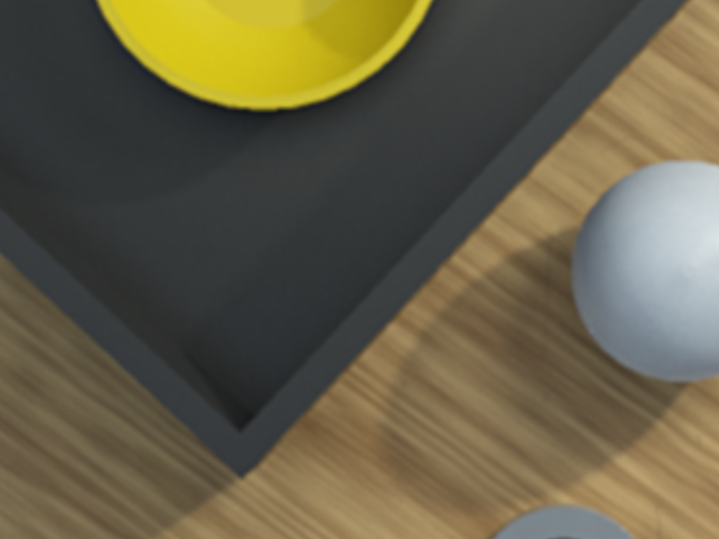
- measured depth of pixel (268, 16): 86.4 centimetres
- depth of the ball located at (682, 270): 81.0 centimetres
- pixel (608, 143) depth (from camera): 86.8 centimetres
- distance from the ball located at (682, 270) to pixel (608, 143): 6.8 centimetres
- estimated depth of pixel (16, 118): 87.0 centimetres
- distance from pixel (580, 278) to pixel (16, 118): 15.9 centimetres
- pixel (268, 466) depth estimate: 87.1 centimetres
